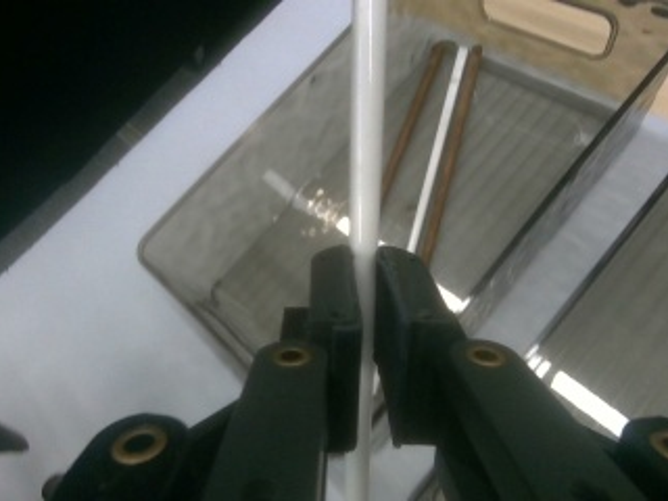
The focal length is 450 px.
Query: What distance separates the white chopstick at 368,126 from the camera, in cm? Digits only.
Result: 8.4
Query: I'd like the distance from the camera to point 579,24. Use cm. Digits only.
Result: 25.8
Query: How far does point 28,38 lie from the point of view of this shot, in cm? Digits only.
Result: 93.3
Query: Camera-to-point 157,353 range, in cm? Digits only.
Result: 29.9
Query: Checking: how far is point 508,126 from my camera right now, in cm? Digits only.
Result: 29.6
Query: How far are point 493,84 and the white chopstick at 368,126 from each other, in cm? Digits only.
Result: 26.6
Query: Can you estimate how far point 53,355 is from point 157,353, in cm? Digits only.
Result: 8.7
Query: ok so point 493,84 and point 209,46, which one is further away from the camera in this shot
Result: point 209,46
